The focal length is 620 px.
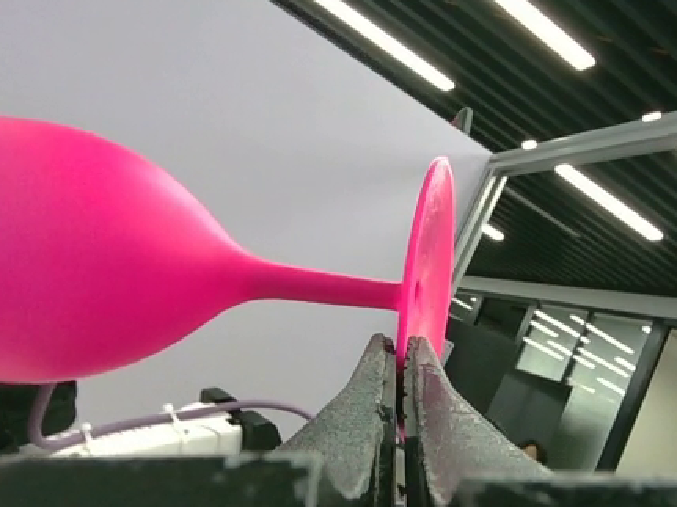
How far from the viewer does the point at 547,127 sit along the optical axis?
3.18m

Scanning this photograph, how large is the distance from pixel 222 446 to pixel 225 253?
389mm

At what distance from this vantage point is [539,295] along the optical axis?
505.5 cm

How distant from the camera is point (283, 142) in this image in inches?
35.17

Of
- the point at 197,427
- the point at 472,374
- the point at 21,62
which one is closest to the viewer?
the point at 197,427

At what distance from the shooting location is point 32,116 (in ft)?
2.60

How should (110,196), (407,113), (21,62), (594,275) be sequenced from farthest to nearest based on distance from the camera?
(594,275)
(407,113)
(21,62)
(110,196)

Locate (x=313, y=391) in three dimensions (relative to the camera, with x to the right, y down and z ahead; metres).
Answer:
(-0.036, 0.205, 0.911)

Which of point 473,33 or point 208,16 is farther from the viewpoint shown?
point 473,33

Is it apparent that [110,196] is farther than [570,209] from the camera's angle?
No

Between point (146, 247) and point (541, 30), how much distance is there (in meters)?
2.57

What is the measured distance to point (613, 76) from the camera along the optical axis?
249.7 centimetres

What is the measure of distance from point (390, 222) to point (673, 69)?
191.6 cm

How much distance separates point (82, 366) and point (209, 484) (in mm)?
150

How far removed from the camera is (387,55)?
3328 millimetres

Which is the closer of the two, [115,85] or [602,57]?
[115,85]

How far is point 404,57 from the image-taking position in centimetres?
321.2

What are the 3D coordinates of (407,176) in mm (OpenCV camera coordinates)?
(109, -120, 960)

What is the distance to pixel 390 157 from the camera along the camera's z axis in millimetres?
950

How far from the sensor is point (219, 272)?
0.17 meters

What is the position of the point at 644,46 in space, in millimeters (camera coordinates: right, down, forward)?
(1167, -793, 2246)

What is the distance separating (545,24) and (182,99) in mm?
1970

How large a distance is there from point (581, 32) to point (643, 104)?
1.523 feet
